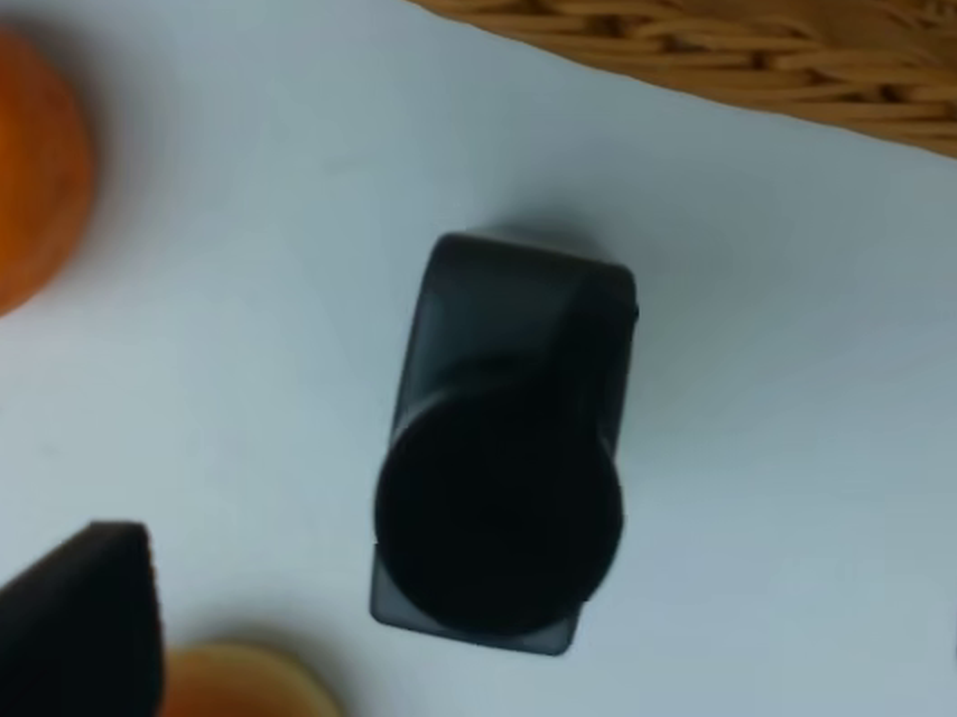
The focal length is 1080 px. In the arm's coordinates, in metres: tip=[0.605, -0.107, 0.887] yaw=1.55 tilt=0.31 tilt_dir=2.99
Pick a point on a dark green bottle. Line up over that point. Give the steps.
Dark green bottle: pixel (502, 448)
Where the gripper would land: (551, 514)
Gap right in the image: about -0.006 m
Gap up in the image: about 0.008 m
Image right, in the arm's axes = (cos(yaw), sin(yaw)) = (cos(1.55), sin(1.55)) = (0.021, 1.000)
Image up, in the arm's axes = (-sin(yaw), cos(yaw)) = (-1.000, 0.021)
Move = gap right * image right + gap up * image up = -0.006 * (0.021, 1.000) + 0.008 * (-1.000, 0.021) = (-0.008, -0.006) m
New position = tip + move = (0.605, -0.107) + (-0.008, -0.006) = (0.597, -0.113) m
Length of the move = sqrt((-0.008)^2 + (-0.006)^2) = 0.010 m
Already lined up (within 0.02 m)? 0.010 < 0.02, so yes
